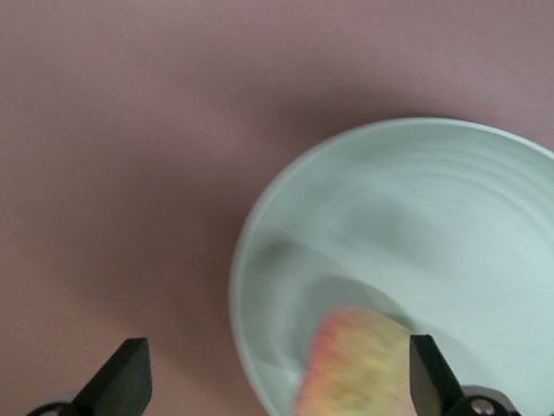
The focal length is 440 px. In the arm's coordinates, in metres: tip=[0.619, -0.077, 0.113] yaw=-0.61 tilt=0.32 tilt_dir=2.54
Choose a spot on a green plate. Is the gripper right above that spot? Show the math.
Green plate: at (448, 226)
Where the gripper would land: (347, 260)
Offset right in the picture ≈ 0.059 m
Offset up in the picture ≈ 0.024 m
Picture right, in the arm's axes = (cos(yaw), sin(yaw)) = (cos(-0.61), sin(-0.61)) = (0.820, -0.573)
Picture up, in the arm's axes = (-sin(yaw), cos(yaw)) = (0.573, 0.820)
Move = offset right × picture right + offset up × picture up = 0.059 × (0.820, -0.573) + 0.024 × (0.573, 0.820) = (0.062, -0.014) m
Target = tip + move = (0.619, -0.077) + (0.062, -0.014) = (0.681, -0.091) m
Length of the move = √(0.062² + (-0.014)²) = 0.064 m
Lined up (within 0.02 m)? 0.064 ≥ 0.02, so no
